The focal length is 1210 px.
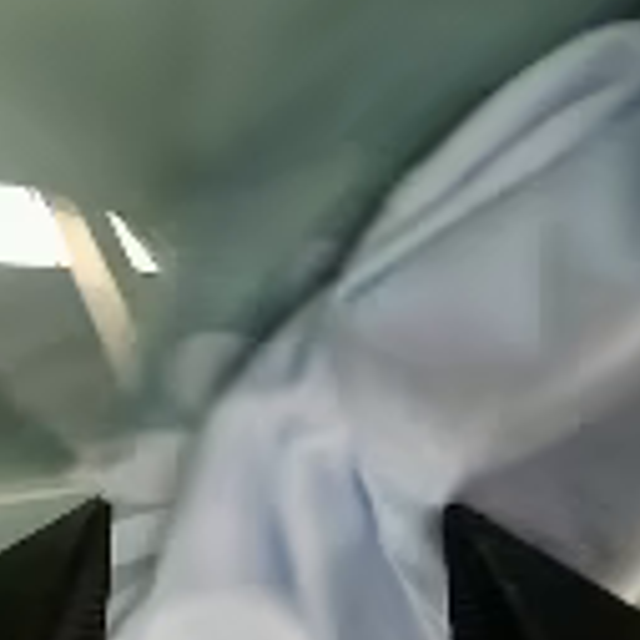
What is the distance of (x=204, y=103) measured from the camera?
139 mm

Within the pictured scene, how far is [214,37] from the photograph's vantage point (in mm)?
134

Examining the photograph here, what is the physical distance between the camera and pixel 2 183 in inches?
5.14

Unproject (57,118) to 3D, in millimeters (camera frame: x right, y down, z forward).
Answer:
(-28, -21, 129)

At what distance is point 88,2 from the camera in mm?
122

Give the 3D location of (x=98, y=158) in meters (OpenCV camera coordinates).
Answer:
(-0.025, -0.018, 0.136)

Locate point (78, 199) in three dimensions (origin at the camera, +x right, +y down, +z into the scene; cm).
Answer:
(-2.8, -1.4, 13.8)

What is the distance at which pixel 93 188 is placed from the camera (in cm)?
13.9

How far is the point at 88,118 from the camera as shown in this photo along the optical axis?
0.431ft

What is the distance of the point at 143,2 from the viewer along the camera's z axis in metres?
0.125

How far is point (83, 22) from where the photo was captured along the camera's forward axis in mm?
123

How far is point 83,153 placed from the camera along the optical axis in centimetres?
13.4
